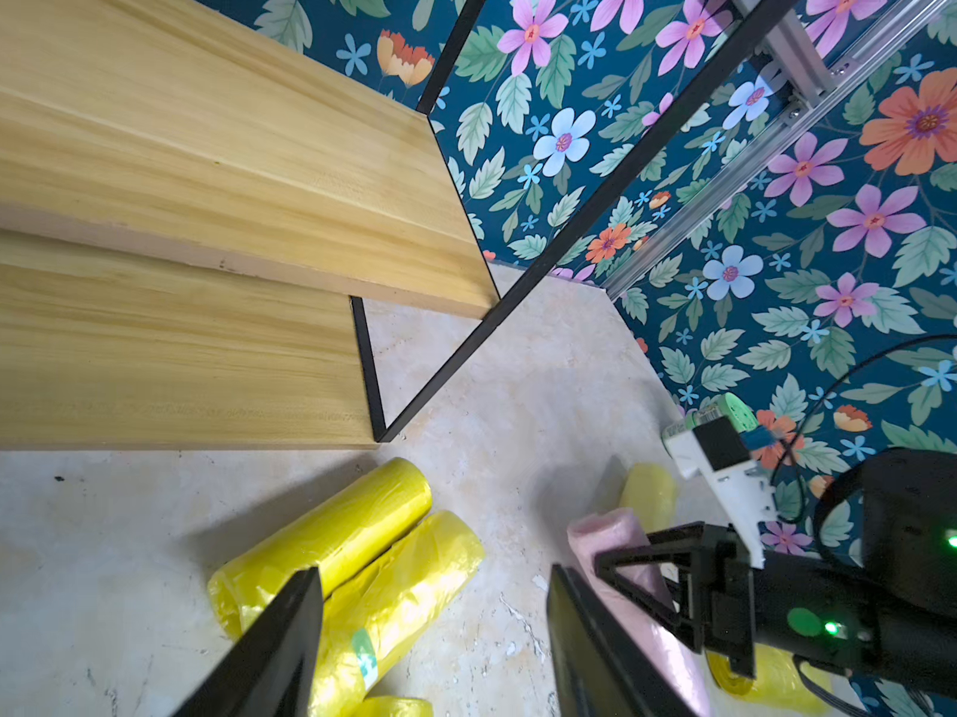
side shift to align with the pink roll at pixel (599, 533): 12cm to the right
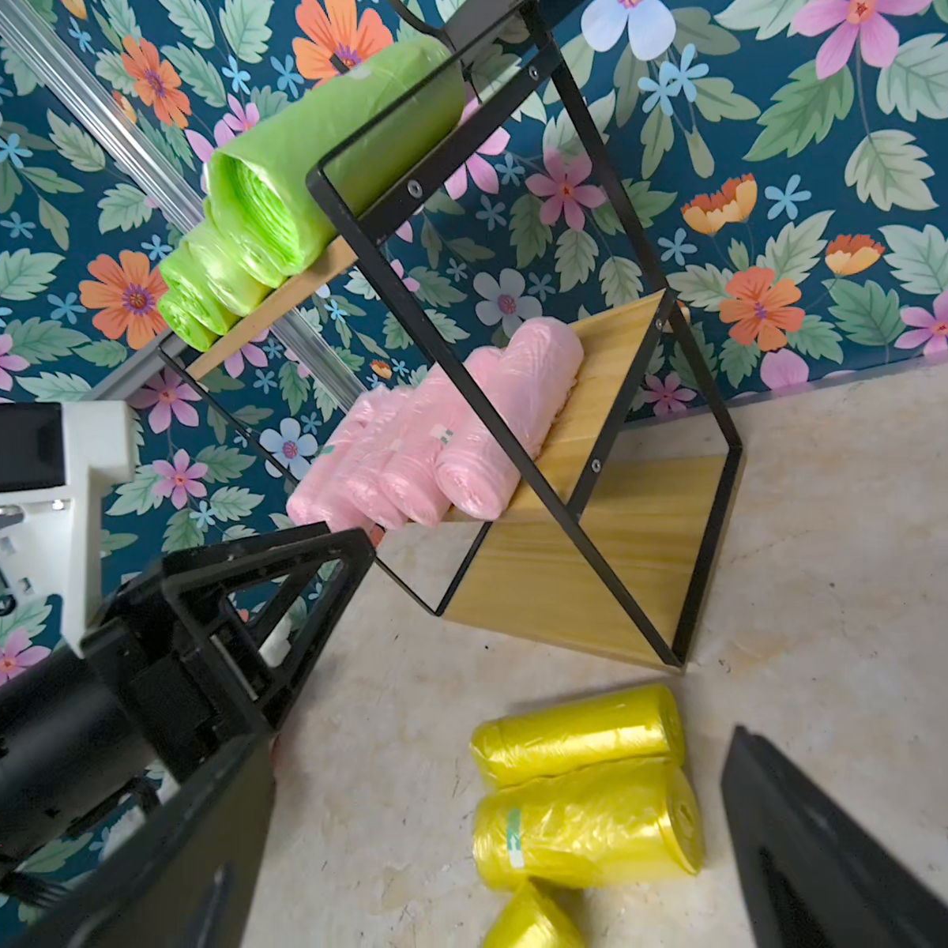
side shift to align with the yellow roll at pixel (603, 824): 7cm to the right
